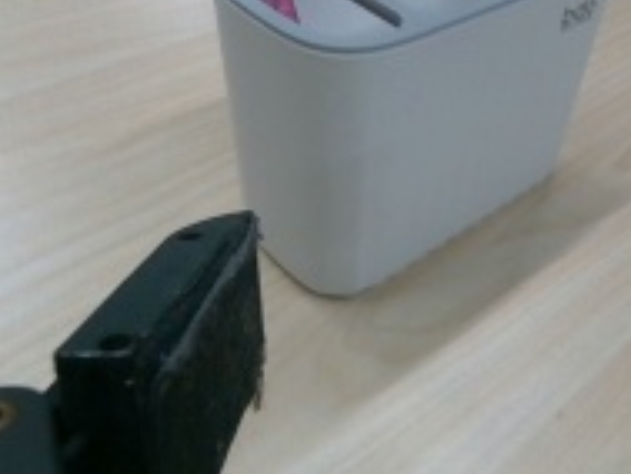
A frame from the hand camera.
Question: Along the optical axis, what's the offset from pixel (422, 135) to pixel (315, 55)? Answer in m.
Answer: Looks like -0.036 meters.

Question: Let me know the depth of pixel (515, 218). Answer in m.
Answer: Roughly 0.312 meters from the viewpoint.

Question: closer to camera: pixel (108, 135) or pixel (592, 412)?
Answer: The closer one is pixel (592, 412).

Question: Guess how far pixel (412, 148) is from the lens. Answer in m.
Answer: It's roughly 0.239 meters from the lens.

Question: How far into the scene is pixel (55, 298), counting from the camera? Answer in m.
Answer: About 0.285 meters.

